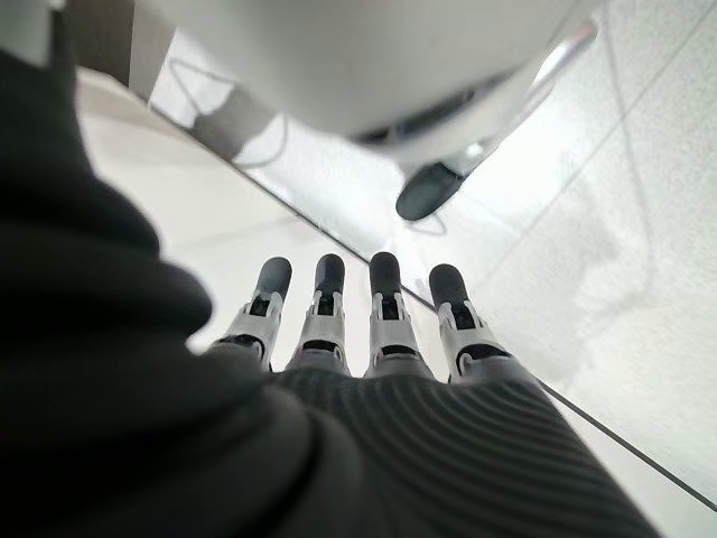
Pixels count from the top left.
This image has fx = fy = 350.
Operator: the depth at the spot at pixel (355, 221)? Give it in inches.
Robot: about 23.0 in
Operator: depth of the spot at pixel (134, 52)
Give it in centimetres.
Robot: about 65.2 cm
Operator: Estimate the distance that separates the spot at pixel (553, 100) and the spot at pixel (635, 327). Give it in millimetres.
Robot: about 342 mm
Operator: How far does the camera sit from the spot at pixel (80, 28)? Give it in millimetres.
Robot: about 545 mm
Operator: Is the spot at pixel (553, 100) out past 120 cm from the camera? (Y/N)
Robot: N
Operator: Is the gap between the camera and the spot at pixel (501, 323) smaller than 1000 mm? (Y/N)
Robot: Y
